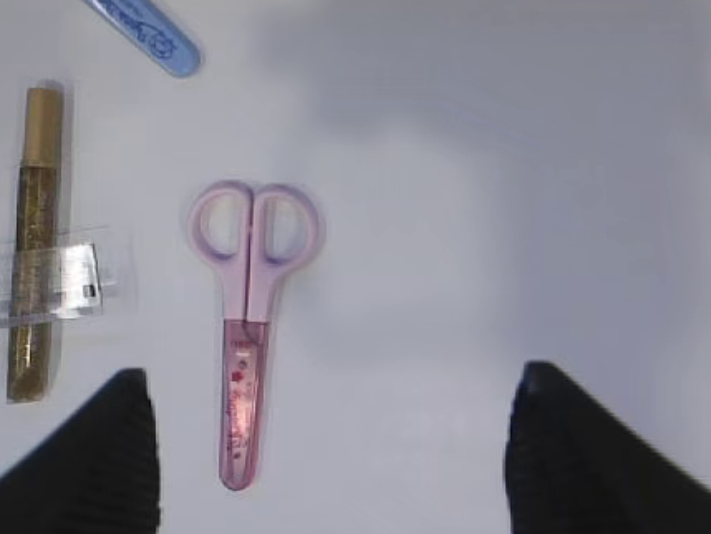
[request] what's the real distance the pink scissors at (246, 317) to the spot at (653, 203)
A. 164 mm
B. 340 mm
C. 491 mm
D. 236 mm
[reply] A
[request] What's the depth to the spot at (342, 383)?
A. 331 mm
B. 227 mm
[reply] A
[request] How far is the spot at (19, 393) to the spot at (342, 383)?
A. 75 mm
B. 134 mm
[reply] B
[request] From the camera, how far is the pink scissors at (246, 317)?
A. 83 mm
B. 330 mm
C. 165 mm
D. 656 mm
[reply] B
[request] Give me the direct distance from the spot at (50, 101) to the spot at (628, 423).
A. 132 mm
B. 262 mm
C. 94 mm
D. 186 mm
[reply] B
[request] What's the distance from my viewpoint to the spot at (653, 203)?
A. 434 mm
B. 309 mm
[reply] B
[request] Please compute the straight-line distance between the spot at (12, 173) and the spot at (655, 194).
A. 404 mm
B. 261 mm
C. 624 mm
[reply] B
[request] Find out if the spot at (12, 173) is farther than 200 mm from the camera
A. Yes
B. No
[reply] A
